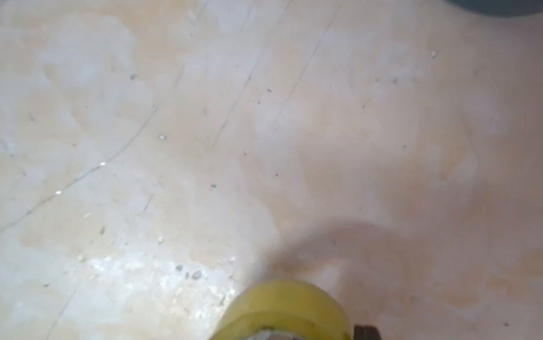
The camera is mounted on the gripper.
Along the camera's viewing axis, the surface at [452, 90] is 11 centimeters out.
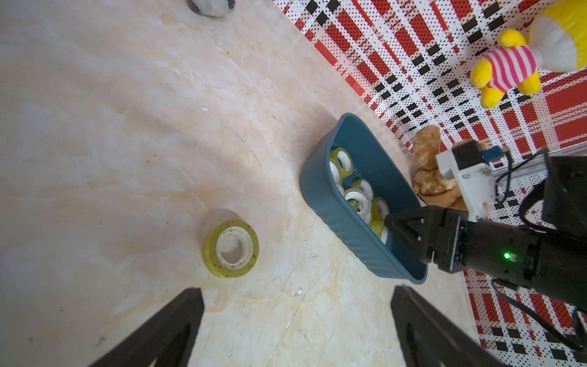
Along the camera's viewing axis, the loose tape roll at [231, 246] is 20 centimeters out.
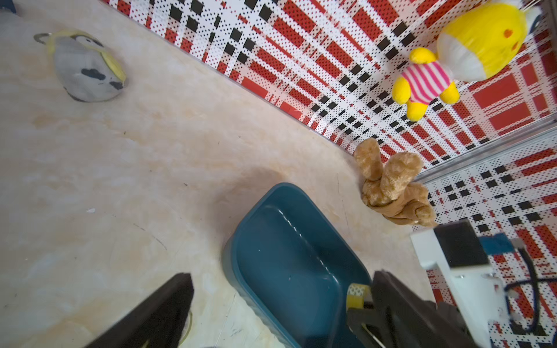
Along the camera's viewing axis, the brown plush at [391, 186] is 47 centimeters out.
